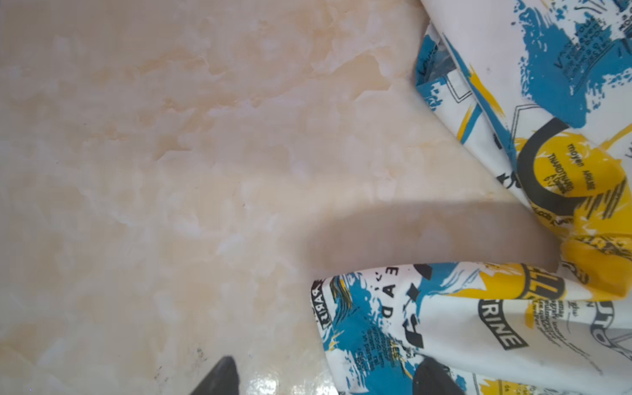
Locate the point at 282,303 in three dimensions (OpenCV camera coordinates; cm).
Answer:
(-2.4, 7.3, 20.8)

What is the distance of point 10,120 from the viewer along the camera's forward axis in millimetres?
216

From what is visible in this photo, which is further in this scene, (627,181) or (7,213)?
(7,213)

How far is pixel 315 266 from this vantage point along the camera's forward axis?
0.684 feet

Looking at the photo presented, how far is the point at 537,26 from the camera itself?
188mm

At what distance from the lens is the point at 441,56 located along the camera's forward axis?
205 millimetres

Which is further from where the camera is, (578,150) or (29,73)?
(29,73)

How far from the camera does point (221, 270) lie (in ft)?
0.689

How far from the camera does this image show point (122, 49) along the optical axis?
0.709 ft

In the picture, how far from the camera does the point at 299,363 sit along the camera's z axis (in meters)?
0.207

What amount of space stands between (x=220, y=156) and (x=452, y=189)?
0.172m

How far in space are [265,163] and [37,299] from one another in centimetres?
18.8

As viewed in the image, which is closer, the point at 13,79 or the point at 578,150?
the point at 578,150

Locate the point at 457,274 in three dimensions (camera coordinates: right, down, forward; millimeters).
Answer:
(82, 42, 160)

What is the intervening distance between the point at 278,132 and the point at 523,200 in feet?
0.610

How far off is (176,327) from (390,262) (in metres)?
0.162

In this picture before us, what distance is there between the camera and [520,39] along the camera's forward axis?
190mm

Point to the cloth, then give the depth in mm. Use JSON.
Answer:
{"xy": [590, 309], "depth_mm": 151}
